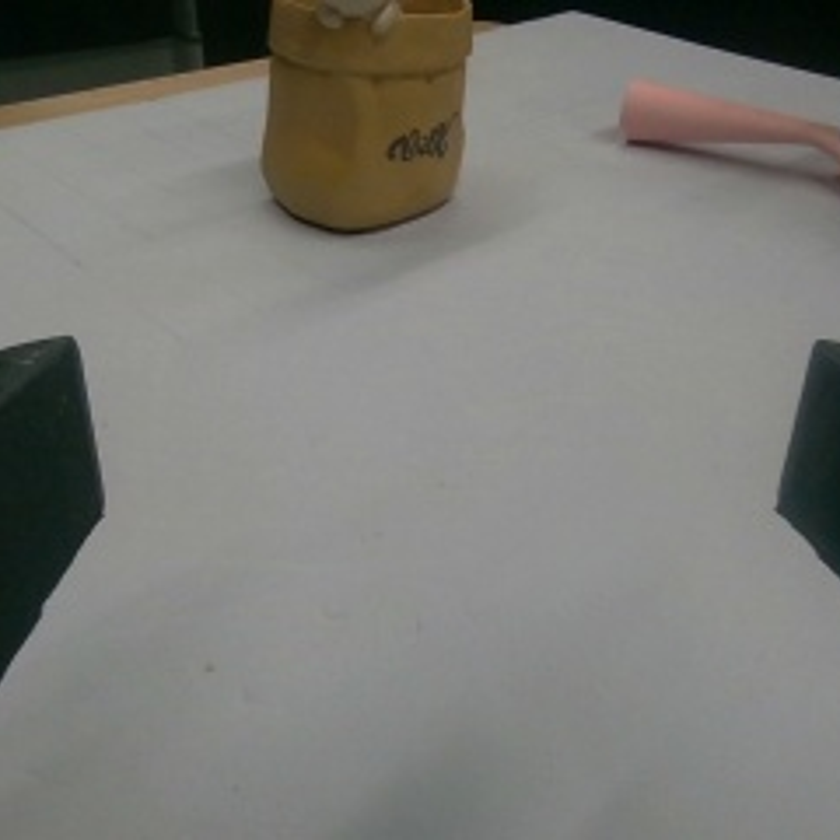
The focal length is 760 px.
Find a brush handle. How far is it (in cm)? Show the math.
Position in the image: (666, 113)
Edges: (621, 111), (792, 117)
Size in the image = sqrt((792 - 621)^2 + (117 - 111)^2) = 171 px
Physical size ≈ 8.3 cm
Distance = focal length * physical size / size in the image = 760 * 8.3 / 171 = 36.9 cm
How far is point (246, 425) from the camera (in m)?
0.208
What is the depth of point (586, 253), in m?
0.303
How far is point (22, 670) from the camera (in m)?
0.147
